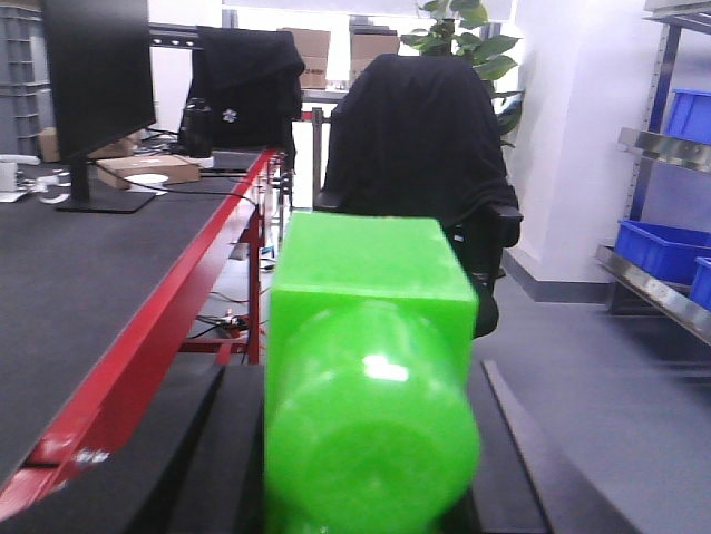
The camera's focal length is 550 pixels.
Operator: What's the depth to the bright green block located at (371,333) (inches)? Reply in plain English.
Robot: The depth at the bright green block located at (371,333) is 3.1 in.
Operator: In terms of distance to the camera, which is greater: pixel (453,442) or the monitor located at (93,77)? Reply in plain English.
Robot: Depth comparison of pixel (453,442) and the monitor located at (93,77): the farther is the monitor located at (93,77).
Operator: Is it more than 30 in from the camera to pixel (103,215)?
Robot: yes
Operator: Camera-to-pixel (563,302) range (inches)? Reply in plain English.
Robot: From where the picture was taken, pixel (563,302) is about 109.0 in away.
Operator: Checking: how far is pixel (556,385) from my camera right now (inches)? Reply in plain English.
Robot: In camera coordinates, pixel (556,385) has a depth of 82.4 in.
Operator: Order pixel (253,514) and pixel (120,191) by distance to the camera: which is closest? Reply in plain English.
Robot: Of pixel (253,514) and pixel (120,191), nearest the camera position is pixel (253,514).
